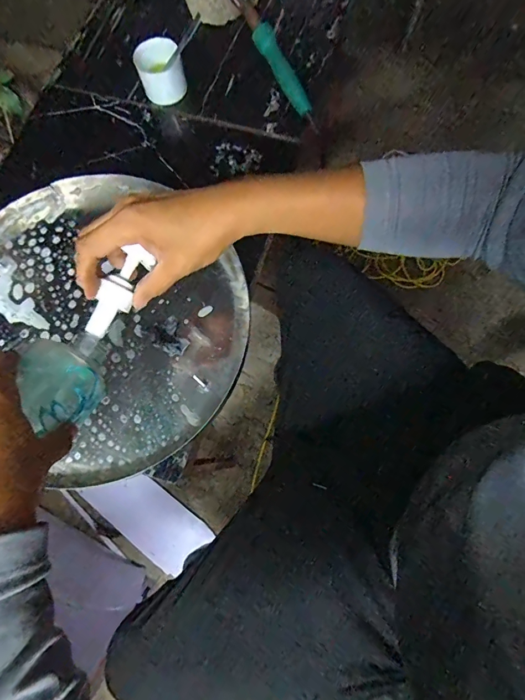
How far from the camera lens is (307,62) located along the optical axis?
59.5 cm

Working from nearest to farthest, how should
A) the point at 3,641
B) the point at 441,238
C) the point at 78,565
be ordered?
the point at 3,641, the point at 441,238, the point at 78,565

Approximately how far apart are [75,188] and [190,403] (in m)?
0.345

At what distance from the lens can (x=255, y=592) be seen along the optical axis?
1.663 ft

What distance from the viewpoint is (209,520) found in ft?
3.250

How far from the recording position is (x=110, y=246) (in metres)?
0.321

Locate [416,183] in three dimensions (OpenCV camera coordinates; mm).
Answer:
(125, -136, 325)

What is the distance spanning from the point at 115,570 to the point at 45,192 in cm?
83.5

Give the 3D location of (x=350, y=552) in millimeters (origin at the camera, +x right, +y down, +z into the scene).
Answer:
(109, 249, 491)

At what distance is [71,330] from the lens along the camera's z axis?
0.515 meters

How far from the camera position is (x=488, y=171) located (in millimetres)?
298

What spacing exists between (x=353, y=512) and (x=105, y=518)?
0.755m

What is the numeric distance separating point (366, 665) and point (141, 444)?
0.354 m

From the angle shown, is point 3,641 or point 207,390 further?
point 207,390

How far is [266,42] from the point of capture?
54.5cm

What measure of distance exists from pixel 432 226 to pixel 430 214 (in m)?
0.011

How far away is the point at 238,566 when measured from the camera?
20.67 inches

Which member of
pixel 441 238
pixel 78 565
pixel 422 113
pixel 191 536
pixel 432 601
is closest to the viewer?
pixel 441 238

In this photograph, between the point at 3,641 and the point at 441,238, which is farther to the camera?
the point at 441,238

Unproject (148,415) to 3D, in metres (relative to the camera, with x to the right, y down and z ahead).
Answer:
(-0.138, 0.079, 0.483)

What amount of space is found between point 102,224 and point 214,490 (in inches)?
32.36

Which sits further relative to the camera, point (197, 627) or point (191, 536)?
point (191, 536)

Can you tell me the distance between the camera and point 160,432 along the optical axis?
0.477 m
